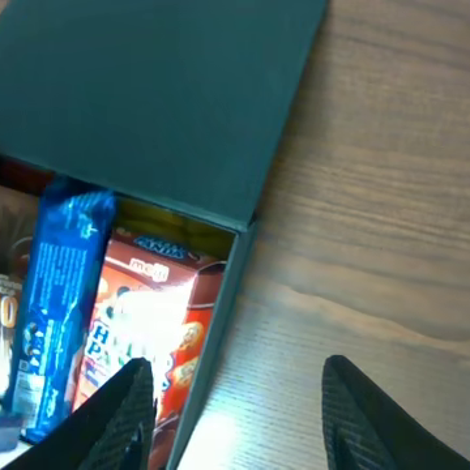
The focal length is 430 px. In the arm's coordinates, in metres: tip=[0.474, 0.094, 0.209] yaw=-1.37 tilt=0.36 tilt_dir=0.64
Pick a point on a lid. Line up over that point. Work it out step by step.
Lid: at (129, 92)
Where the gripper would land: (280, 249)
Error right in the picture ≈ -0.089 m
Error up in the picture ≈ 0.102 m
Picture right, in the arm's axes = (cos(yaw), sin(yaw)) = (cos(-1.37), sin(-1.37)) = (0.199, -0.980)
Picture up, in the arm's axes = (-sin(yaw), cos(yaw)) = (0.980, 0.199)
Move = error right × picture right + error up × picture up = -0.089 × (0.199, -0.980) + 0.102 × (0.980, 0.199) = (0.082, 0.108) m
New position = tip + move = (0.474, 0.094) + (0.082, 0.108) = (0.556, 0.202) m
Length of the move = √(0.082² + 0.108²) = 0.136 m
Lined up to begin with (within 0.02 m)? 0.136 ≥ 0.02, so no
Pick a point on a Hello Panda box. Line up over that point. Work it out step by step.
Hello Panda box: at (159, 278)
Where the gripper would land: (280, 249)
Error right in the picture ≈ -0.065 m
Error up in the picture ≈ -0.007 m
Picture right, in the arm's axes = (cos(yaw), sin(yaw)) = (cos(-1.37), sin(-1.37)) = (0.199, -0.980)
Picture up, in the arm's axes = (-sin(yaw), cos(yaw)) = (0.980, 0.199)
Move = error right × picture right + error up × picture up = -0.065 × (0.199, -0.980) + (-0.007) × (0.980, 0.199) = (-0.020, 0.062) m
New position = tip + move = (0.474, 0.094) + (-0.020, 0.062) = (0.454, 0.156) m
Length of the move = √((-0.020)² + 0.062²) = 0.065 m
Lined up to begin with (within 0.02 m)? 0.065 ≥ 0.02, so no
